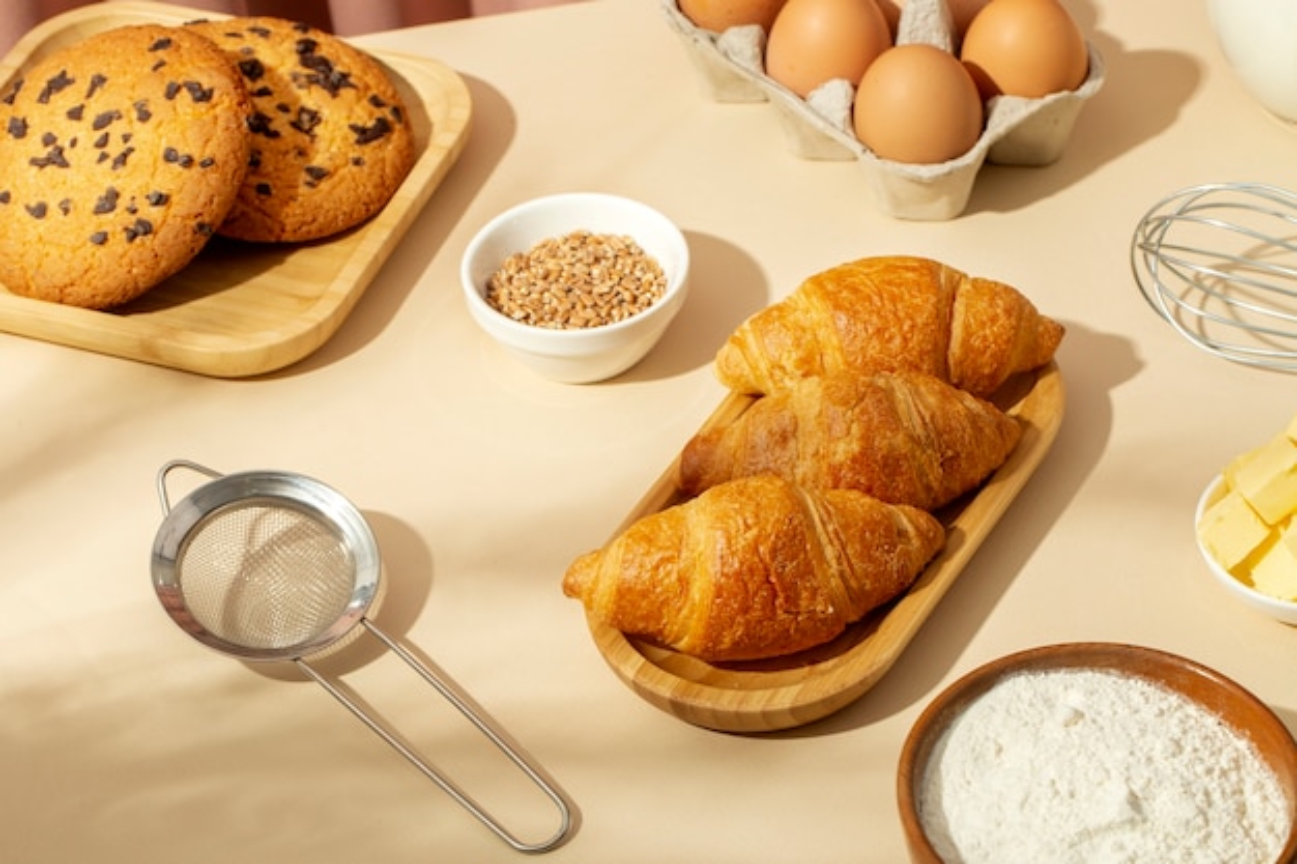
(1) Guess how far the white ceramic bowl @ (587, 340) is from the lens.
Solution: About 80.9cm
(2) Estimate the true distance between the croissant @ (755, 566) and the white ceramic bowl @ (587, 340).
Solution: About 13.1cm
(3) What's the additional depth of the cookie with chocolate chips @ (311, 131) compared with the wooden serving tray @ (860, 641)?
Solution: About 15.6cm
